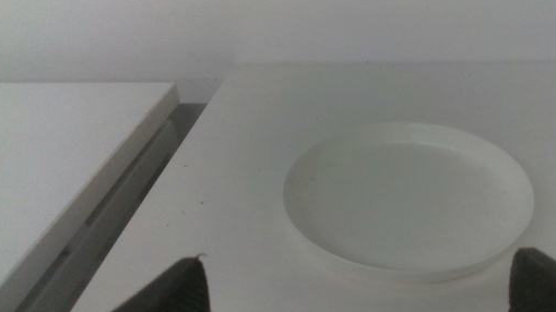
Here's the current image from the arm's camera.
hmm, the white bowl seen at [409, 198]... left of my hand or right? right
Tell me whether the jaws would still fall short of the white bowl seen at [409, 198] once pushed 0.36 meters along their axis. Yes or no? no
